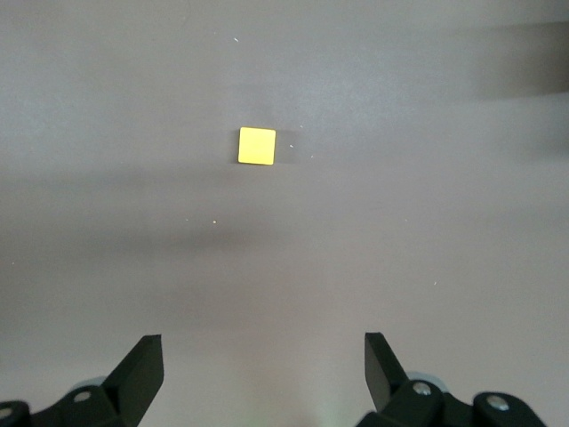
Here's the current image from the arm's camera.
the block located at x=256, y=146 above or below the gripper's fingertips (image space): above
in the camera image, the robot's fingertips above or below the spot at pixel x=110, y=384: above
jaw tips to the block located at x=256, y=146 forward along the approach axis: 336 mm
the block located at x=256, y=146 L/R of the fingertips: left
